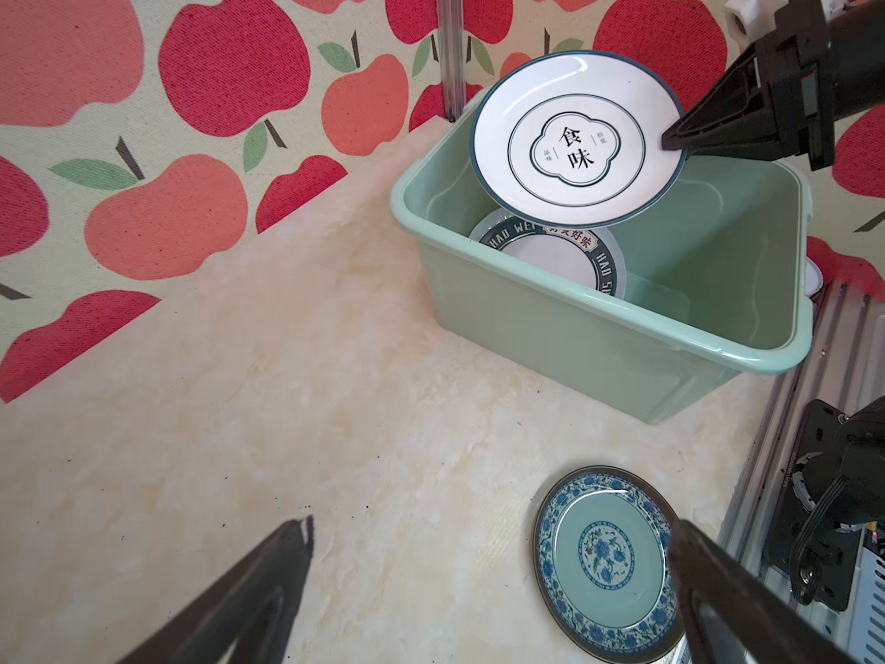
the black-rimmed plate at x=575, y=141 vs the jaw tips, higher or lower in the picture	Higher.
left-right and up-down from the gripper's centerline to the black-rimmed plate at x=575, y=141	72 mm right / 77 mm up.
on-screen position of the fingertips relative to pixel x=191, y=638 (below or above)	Above.
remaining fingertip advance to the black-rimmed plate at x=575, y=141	274 mm.
